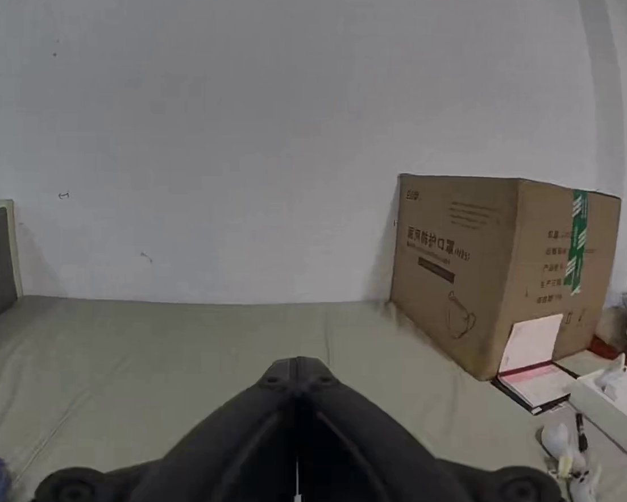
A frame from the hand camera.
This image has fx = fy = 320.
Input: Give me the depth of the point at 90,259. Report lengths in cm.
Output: 100.1 cm.
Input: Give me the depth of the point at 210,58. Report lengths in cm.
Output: 93.7 cm.
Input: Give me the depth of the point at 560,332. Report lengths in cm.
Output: 73.3 cm.
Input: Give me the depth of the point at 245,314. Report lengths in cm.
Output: 104.5 cm.
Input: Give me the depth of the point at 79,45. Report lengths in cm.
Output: 80.7 cm.
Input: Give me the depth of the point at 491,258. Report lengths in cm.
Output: 70.7 cm.
